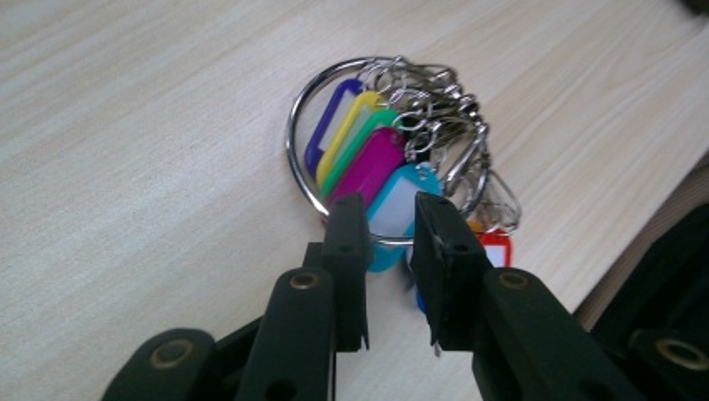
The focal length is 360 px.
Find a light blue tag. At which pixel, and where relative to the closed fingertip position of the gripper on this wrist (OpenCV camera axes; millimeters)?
[393, 204], offset (5, -6, 24)

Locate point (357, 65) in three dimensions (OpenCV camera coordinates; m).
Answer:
(0.001, -0.060, 0.160)

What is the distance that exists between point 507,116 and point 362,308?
0.146m

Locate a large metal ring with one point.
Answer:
(293, 159)

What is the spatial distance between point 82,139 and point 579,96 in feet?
0.766

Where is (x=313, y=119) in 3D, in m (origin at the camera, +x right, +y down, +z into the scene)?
(-0.018, -0.035, 0.154)

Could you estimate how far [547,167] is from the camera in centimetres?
18.7

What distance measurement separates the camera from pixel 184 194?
0.137m

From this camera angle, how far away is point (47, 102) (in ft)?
0.419

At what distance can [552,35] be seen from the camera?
196 millimetres

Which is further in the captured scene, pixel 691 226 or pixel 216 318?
pixel 691 226

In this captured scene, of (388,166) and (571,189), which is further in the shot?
(571,189)

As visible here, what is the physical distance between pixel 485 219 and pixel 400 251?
0.052 meters

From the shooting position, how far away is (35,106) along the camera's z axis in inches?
4.99

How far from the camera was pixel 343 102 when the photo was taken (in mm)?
150

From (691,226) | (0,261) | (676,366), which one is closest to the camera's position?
(676,366)

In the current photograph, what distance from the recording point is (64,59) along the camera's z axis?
0.428 feet

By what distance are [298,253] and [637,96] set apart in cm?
21.5

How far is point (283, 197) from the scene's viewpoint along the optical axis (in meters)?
0.148
